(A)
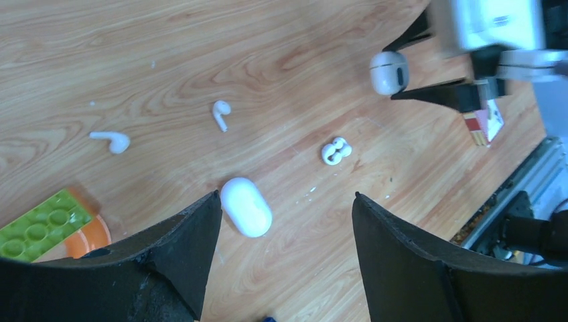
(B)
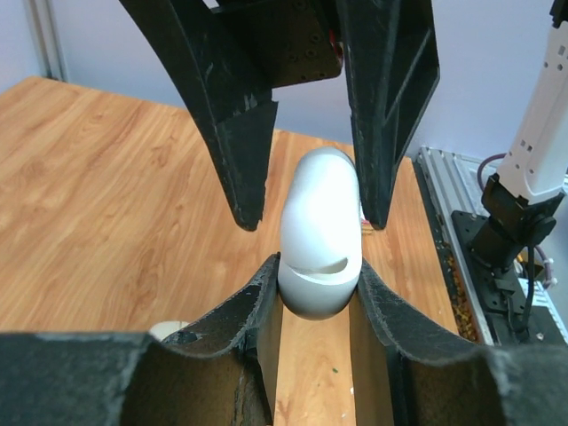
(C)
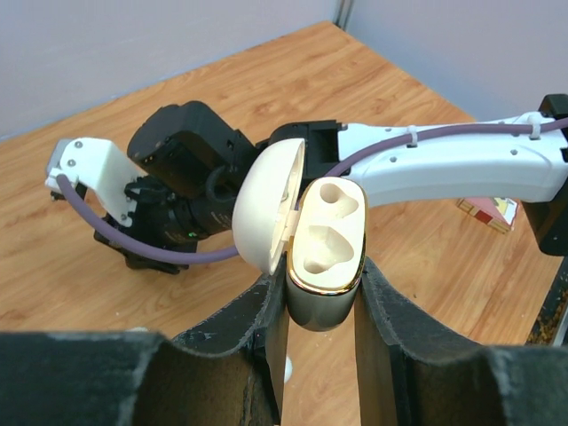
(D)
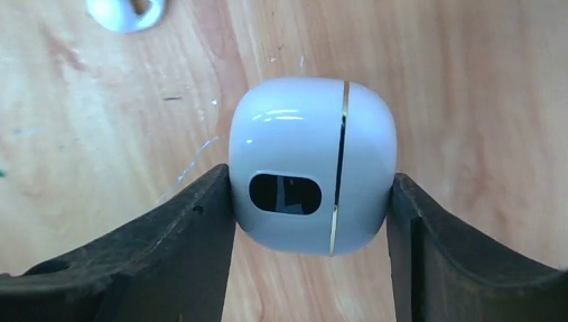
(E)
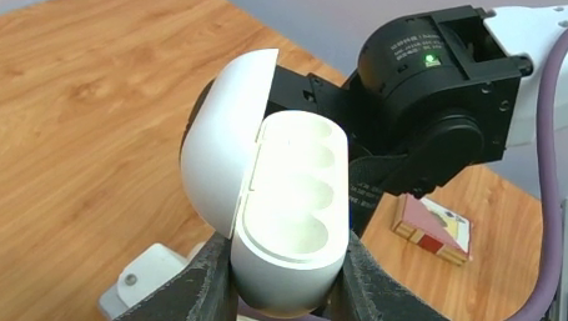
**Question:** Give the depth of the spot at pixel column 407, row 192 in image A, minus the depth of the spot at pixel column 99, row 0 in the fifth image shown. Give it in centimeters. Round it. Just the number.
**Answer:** -31

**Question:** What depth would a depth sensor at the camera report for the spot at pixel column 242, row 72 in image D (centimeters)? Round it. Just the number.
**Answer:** 20

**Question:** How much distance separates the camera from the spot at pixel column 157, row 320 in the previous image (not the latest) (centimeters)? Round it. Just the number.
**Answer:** 9

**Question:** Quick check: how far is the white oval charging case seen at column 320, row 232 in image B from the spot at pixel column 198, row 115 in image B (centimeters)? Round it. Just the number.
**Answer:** 8

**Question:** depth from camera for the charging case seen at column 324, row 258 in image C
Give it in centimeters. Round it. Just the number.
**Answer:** 11

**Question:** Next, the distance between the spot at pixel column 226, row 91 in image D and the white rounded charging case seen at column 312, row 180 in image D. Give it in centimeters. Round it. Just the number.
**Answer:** 9

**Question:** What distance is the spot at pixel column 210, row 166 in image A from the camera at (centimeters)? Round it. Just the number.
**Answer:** 30

